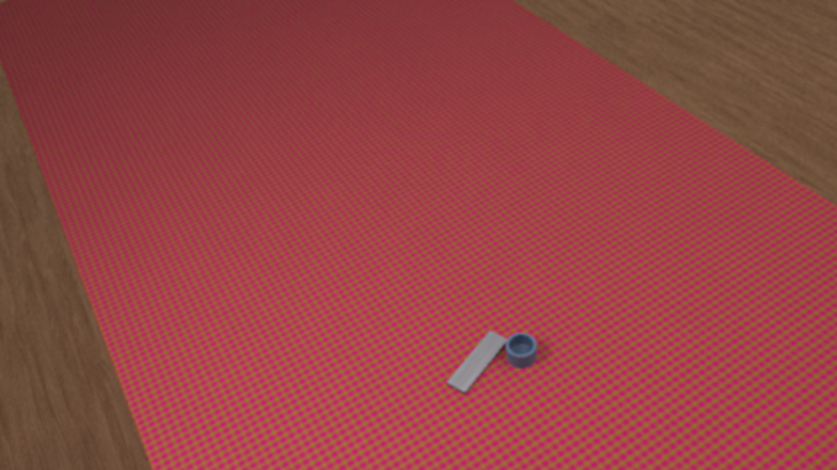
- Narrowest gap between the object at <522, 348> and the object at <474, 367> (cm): 0.6
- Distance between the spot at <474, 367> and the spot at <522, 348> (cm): 5.4
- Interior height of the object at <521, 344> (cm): 1.5
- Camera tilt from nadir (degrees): 46
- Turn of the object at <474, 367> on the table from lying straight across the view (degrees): 52
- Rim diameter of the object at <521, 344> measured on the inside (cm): 2.5
